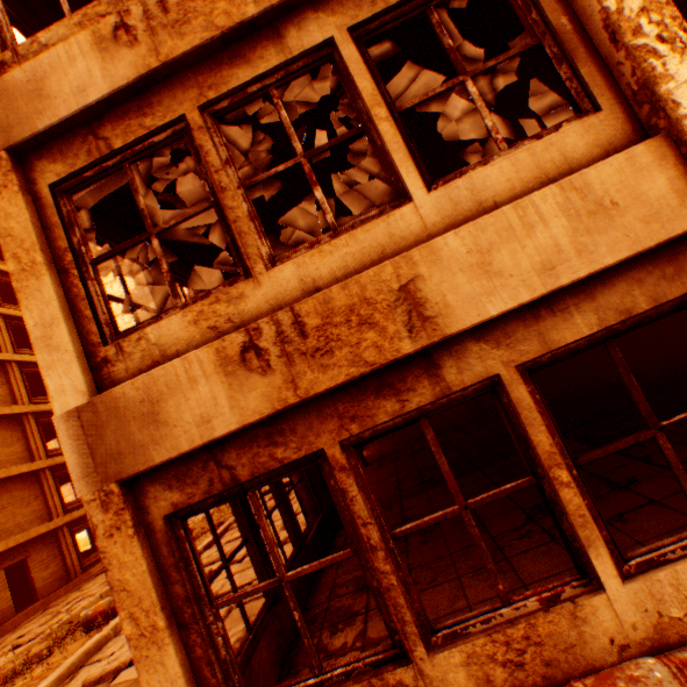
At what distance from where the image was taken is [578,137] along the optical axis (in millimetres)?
2784

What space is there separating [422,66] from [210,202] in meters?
3.45

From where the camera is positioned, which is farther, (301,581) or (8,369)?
(8,369)

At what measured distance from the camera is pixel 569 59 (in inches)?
113

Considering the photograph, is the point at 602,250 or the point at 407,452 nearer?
the point at 602,250

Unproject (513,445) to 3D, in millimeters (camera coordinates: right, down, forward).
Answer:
(3546, 2146, 7801)

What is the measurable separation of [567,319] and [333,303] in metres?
1.67

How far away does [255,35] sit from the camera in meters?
3.18

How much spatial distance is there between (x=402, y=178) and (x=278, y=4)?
1775mm

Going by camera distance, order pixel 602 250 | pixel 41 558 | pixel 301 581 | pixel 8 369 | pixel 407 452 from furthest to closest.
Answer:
pixel 8 369, pixel 41 558, pixel 407 452, pixel 301 581, pixel 602 250

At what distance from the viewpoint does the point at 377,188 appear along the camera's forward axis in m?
7.10

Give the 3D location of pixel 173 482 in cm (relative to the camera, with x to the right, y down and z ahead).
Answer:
(-132, 109, 286)

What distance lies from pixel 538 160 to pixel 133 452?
147 inches

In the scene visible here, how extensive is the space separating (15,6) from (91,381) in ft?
16.1

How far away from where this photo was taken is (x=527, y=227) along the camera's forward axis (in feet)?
8.65

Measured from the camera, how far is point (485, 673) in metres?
2.48

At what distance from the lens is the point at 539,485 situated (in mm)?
2673

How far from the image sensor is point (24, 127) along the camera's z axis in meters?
3.20

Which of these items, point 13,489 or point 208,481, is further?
point 13,489

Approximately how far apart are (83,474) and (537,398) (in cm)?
346

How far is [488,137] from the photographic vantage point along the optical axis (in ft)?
23.2

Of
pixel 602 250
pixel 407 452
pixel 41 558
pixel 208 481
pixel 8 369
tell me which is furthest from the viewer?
pixel 8 369

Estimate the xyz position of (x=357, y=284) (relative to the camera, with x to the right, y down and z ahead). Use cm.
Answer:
(10, -43, 273)
